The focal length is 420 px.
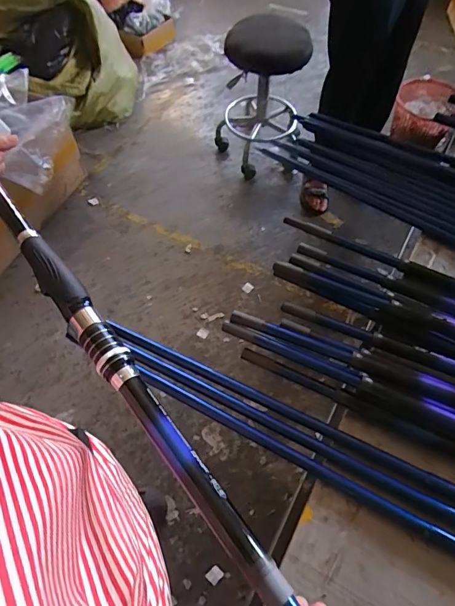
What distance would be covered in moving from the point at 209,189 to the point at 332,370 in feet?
4.584

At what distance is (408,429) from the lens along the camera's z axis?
1.594 ft

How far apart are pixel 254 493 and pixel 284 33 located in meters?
1.488

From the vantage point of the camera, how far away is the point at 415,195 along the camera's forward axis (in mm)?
714

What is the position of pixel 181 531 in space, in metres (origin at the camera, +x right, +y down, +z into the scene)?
(-0.125, 0.619, 1.130)

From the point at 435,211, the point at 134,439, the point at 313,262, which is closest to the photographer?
the point at 313,262

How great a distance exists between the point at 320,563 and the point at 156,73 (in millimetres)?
2288

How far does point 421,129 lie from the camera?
67.64 inches

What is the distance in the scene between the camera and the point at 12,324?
1495 millimetres

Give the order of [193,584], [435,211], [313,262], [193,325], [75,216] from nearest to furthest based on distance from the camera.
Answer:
[313,262], [435,211], [193,584], [193,325], [75,216]

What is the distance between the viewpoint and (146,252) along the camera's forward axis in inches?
63.30

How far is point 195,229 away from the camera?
169.2 cm

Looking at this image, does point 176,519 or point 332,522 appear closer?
point 332,522

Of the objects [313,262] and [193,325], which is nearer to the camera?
[313,262]

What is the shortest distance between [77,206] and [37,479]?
1636mm

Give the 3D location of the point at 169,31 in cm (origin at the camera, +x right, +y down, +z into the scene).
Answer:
(-31.0, -144.9, 223.1)

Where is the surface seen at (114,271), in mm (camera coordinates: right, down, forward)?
(-426, -117, 1570)

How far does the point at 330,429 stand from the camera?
490 millimetres

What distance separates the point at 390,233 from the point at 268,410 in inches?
54.28

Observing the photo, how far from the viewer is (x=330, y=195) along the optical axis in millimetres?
1695

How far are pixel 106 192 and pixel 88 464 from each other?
163.3 cm

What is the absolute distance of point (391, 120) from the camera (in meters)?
1.753

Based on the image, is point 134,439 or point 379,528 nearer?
point 379,528
